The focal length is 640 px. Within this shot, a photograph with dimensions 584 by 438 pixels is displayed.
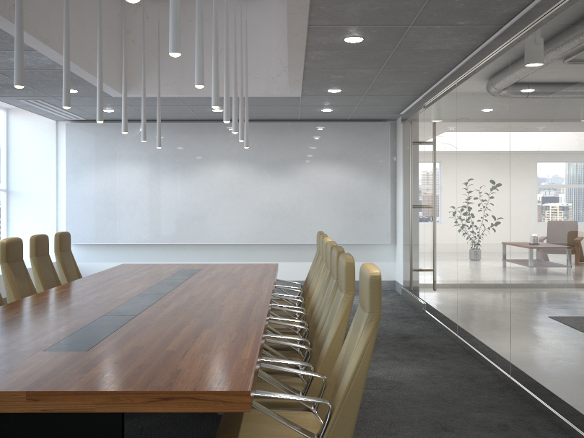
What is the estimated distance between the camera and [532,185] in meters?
5.65

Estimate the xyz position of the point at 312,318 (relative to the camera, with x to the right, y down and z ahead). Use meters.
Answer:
(0.19, 0.93, 5.98)

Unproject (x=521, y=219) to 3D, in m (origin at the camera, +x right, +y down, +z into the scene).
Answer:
(2.12, 0.01, 5.92)

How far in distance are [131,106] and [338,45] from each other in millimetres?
5440

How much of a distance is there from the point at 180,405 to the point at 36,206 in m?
11.3

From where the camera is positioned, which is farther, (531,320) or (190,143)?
(190,143)

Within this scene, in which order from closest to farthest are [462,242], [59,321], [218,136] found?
1. [59,321]
2. [462,242]
3. [218,136]

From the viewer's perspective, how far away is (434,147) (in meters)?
9.45

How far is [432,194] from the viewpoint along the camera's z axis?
9.62 metres

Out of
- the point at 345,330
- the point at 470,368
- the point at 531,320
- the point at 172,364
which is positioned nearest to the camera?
the point at 172,364

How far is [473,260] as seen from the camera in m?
7.47

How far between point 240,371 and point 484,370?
4.27m

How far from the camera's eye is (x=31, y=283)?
7.24 metres

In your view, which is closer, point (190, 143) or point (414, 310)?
point (414, 310)

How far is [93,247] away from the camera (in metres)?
13.2

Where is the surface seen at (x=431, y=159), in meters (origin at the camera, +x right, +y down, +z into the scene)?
(2.11, -0.91, 9.70)

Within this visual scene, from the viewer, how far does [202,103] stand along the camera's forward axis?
430 inches

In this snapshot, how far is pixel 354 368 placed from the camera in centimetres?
357

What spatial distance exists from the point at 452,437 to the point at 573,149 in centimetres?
235

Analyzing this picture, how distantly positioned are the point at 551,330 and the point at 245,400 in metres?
3.26

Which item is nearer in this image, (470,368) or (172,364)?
(172,364)

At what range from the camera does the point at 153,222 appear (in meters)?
13.0

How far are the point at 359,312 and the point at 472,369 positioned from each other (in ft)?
11.4
